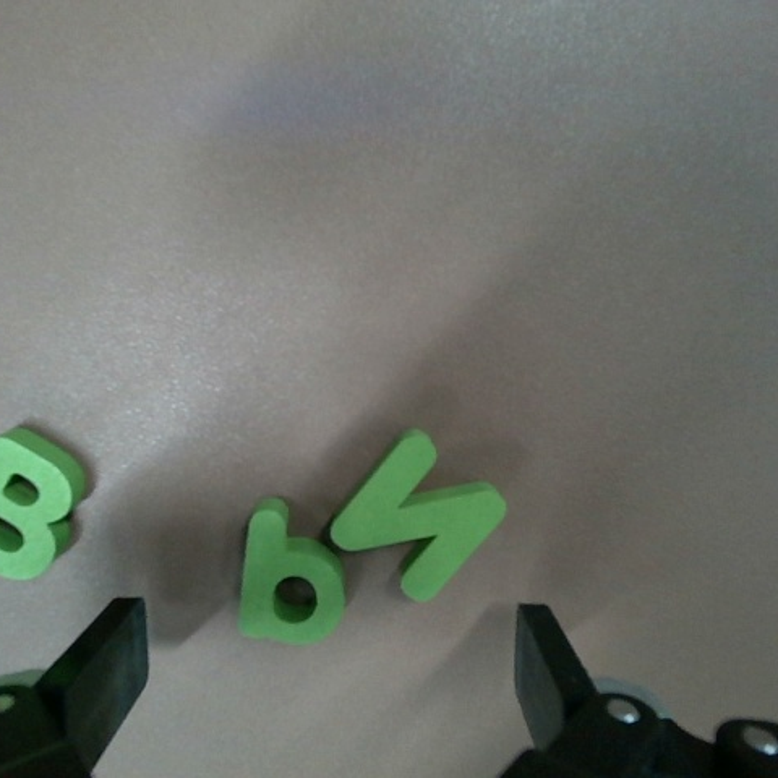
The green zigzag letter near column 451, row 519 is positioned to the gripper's right.
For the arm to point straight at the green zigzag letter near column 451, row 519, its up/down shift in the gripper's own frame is 0.036 meters up.
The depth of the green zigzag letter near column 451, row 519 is 0.142 meters.
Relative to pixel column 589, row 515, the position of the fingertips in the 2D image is lower.
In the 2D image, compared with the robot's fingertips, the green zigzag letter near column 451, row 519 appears higher.
